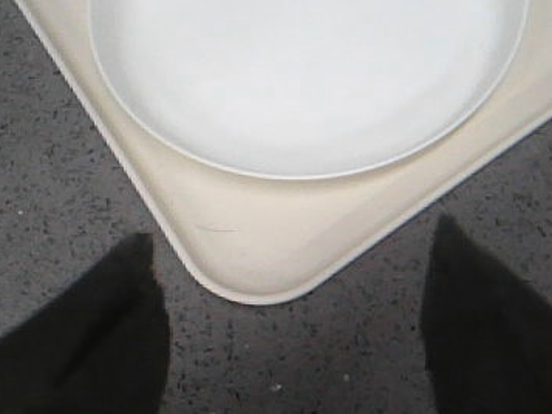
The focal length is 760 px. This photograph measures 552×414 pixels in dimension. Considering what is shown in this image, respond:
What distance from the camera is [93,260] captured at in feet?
0.975

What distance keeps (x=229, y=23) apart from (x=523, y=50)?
12.7 cm

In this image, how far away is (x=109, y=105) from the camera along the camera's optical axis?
1.047 ft

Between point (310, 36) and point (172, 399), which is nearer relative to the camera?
point (172, 399)

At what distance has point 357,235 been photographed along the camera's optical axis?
287 mm

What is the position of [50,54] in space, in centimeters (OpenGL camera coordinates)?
(-10.1, 6.8, -33.7)

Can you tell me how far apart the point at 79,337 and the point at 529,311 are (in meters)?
0.052

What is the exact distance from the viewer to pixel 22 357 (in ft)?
0.274

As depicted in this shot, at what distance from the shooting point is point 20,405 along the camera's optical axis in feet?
0.248

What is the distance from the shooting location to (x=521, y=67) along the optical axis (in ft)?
1.004

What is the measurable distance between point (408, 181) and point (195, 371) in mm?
105

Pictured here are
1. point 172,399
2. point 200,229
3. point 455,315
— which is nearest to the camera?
point 455,315

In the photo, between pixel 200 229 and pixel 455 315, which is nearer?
pixel 455 315

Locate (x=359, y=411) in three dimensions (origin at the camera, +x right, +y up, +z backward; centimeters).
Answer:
(2.8, -6.8, -26.4)

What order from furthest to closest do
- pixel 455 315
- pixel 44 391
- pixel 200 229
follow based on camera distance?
pixel 200 229 > pixel 455 315 > pixel 44 391

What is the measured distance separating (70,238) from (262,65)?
0.342 feet

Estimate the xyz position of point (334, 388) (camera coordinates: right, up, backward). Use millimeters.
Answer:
(20, -61, -268)

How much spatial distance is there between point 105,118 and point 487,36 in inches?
6.39

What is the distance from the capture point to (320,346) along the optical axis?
27.4 centimetres

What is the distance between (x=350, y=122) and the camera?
11.94 inches

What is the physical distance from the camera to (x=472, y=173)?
29.1cm

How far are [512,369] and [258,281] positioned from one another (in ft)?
0.650

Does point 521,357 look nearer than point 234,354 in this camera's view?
Yes
